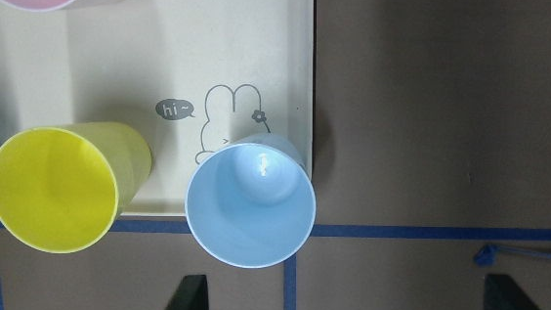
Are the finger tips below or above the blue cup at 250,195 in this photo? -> Below.
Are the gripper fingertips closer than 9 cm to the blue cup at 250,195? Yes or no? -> No.
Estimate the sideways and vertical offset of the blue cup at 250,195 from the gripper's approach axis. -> 6.3 cm to the left, 2.0 cm down.
